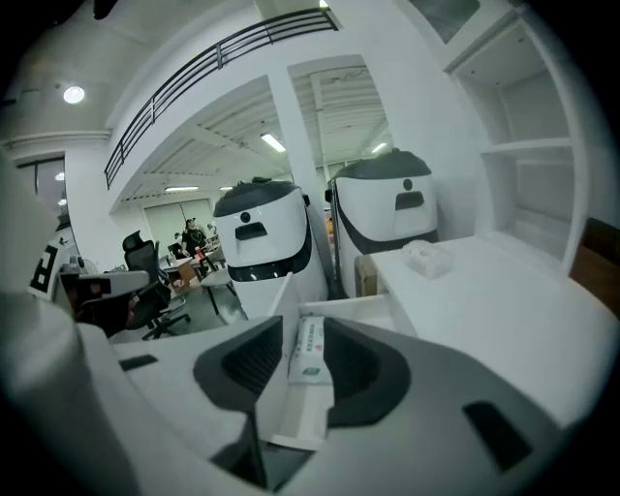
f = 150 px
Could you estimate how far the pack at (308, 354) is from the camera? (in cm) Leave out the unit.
29.2
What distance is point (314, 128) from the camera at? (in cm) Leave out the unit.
268.1
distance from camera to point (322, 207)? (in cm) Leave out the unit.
130.1
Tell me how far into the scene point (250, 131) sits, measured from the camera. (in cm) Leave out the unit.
225.0
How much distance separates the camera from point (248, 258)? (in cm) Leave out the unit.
72.7
